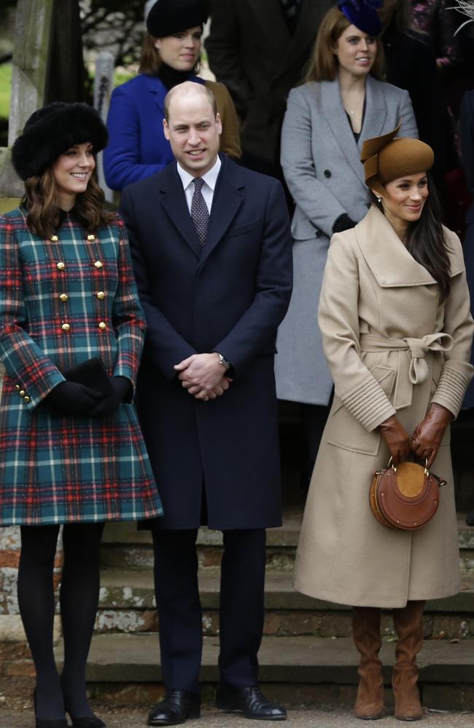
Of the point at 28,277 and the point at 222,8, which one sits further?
the point at 222,8

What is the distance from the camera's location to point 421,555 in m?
9.95

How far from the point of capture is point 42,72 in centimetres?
1294

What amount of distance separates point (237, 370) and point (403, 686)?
120cm

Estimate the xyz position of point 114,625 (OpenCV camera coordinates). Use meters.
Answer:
(-0.48, 1.03, 11.83)

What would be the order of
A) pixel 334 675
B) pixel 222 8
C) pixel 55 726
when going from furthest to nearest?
pixel 222 8
pixel 334 675
pixel 55 726

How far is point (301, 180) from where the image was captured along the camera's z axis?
12.1m

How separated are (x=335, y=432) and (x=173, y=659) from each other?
3.06 feet

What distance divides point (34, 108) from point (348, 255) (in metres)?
3.11

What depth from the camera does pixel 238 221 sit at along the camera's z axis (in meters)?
10.00

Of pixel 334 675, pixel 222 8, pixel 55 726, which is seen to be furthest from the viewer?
pixel 222 8

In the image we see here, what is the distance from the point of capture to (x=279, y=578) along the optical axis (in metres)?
12.2

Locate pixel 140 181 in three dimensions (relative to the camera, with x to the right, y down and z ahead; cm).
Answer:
(-33, -62, 1022)

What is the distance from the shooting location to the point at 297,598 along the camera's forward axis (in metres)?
11.7

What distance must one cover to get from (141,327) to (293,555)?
2874mm

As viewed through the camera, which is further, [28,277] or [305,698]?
[305,698]

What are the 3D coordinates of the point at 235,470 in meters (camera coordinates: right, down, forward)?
(-0.01, 0.35, 9.93)

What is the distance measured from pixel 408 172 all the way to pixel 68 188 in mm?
1161

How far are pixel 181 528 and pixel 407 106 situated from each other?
3167mm

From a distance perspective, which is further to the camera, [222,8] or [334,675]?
[222,8]

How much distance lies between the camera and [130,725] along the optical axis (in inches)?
396

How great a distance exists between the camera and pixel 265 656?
11.2m

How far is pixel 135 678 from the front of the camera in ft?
36.3
